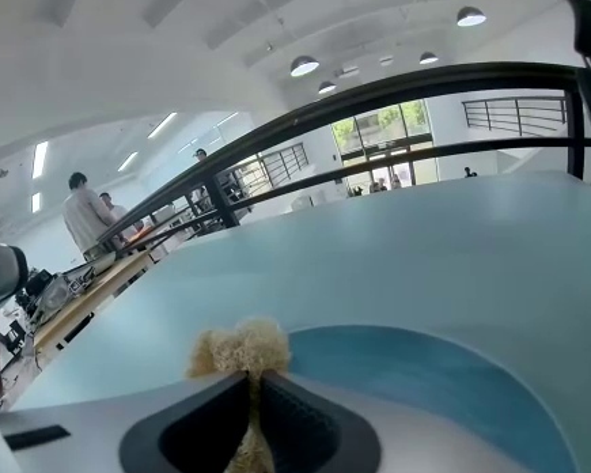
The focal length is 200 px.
Operator: Hey, which is nearer the camera, the surface at (x=219, y=87) or the sponge seen at (x=239, y=351)?
Robot: The closer one is the sponge seen at (x=239, y=351).
Operator: Hey, which is nearer the camera, the surface at (x=359, y=233) or the surface at (x=391, y=314)?
Robot: The closer one is the surface at (x=391, y=314).
Operator: Hey, which is nearer the camera, the surface at (x=101, y=332) or the surface at (x=330, y=373)?
Robot: The closer one is the surface at (x=330, y=373).
Operator: Hey, which is nearer the camera, the surface at (x=154, y=199) or the surface at (x=143, y=131)?
Robot: The closer one is the surface at (x=154, y=199).
